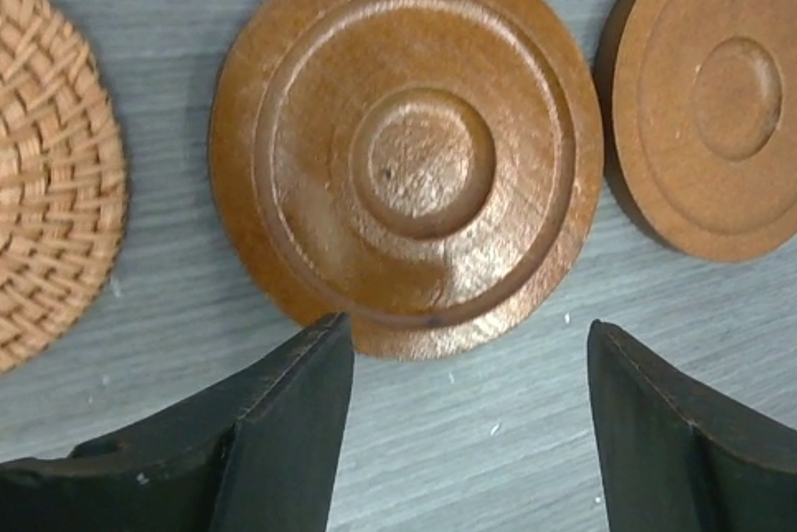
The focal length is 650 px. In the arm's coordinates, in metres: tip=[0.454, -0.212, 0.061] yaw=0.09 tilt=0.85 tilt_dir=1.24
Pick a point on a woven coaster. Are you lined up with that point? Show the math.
Woven coaster: pixel (35, 141)
Going straight down, the gripper lands at: (419, 305)
Offset right in the image ≈ -0.087 m
Offset up in the image ≈ 0.043 m
Image right, in the arm's axes = (cos(yaw), sin(yaw)) = (cos(0.09), sin(0.09)) = (0.996, 0.090)
Image up, in the arm's axes = (-sin(yaw), cos(yaw)) = (-0.090, 0.996)
Move = offset right × image right + offset up × image up = -0.087 × (0.996, 0.090) + 0.043 × (-0.090, 0.996) = (-0.091, 0.035) m
New position = tip + move = (0.454, -0.212) + (-0.091, 0.035) = (0.363, -0.177) m
Length of the move = √((-0.091)² + 0.035²) = 0.097 m
Lined up (within 0.02 m)? 0.097 ≥ 0.02, so no
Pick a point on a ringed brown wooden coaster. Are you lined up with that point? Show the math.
Ringed brown wooden coaster: pixel (405, 128)
Going straight down, the gripper lands at: (419, 305)
Offset right in the image ≈ -0.005 m
Offset up in the image ≈ 0.048 m
Image right, in the arm's axes = (cos(yaw), sin(yaw)) = (cos(0.09), sin(0.09)) = (0.996, 0.090)
Image up, in the arm's axes = (-sin(yaw), cos(yaw)) = (-0.090, 0.996)
Move = offset right × image right + offset up × image up = -0.005 × (0.996, 0.090) + 0.048 × (-0.090, 0.996) = (-0.009, 0.047) m
New position = tip + move = (0.454, -0.212) + (-0.009, 0.047) = (0.445, -0.165) m
Length of the move = √((-0.009)² + 0.047²) = 0.048 m
Lined up (within 0.02 m)? 0.048 ≥ 0.02, so no
